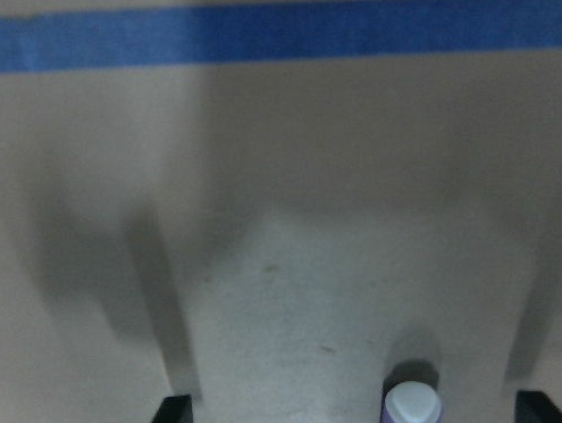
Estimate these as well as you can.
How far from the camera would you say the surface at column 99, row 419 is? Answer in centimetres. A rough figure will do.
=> 18 centimetres
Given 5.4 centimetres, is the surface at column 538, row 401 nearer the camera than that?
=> no
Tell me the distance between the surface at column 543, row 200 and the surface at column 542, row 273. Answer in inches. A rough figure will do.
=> 1 inch
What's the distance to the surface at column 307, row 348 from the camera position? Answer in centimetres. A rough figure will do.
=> 16 centimetres
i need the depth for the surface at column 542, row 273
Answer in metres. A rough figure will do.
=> 0.14 metres
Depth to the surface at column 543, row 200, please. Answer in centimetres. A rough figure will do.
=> 13 centimetres
